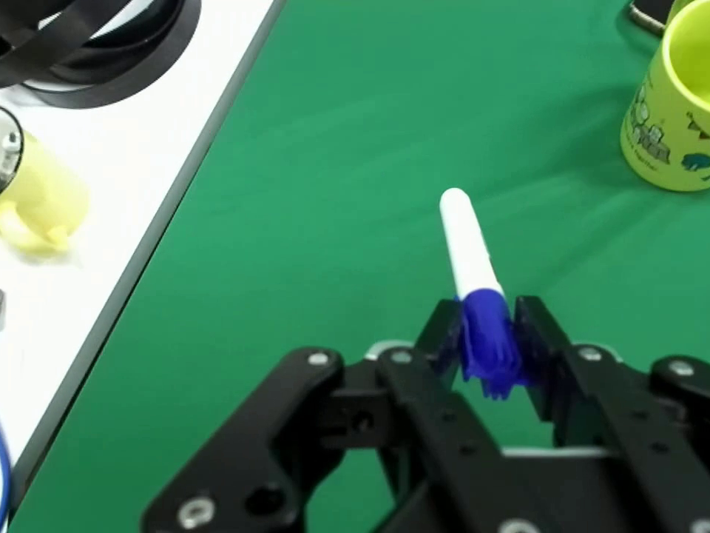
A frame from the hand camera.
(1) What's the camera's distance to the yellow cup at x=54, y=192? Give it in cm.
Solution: 40.8 cm
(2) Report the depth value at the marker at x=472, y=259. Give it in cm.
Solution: 18.9 cm
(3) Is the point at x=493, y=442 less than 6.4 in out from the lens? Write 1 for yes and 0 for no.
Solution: 1
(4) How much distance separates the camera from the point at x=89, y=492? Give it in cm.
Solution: 38.4 cm
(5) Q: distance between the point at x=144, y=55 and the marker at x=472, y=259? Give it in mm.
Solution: 396 mm
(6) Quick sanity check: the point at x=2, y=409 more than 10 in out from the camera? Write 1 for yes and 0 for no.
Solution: 1
